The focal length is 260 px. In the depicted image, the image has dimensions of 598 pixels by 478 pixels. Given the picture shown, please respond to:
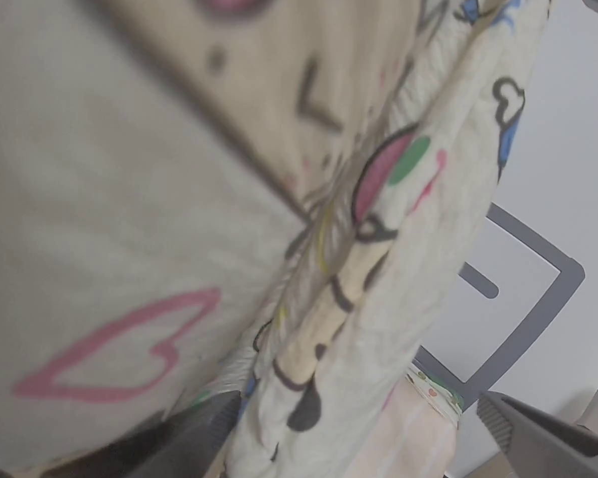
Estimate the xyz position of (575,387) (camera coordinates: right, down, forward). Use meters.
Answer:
(0.663, 0.363, 0.342)

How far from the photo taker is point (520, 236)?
0.466 metres

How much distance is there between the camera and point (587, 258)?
35.3 cm

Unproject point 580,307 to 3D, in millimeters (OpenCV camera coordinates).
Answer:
(628, 145, 358)

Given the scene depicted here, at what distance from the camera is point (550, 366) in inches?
15.44

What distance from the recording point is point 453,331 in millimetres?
559

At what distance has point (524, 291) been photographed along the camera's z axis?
0.452 m

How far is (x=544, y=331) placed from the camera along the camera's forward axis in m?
0.411

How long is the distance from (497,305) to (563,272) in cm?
17.9

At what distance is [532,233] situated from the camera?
0.447 meters

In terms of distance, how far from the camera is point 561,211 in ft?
1.304

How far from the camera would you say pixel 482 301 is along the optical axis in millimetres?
516

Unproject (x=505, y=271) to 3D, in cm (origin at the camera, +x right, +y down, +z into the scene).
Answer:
(48.0, 6.9, 48.6)
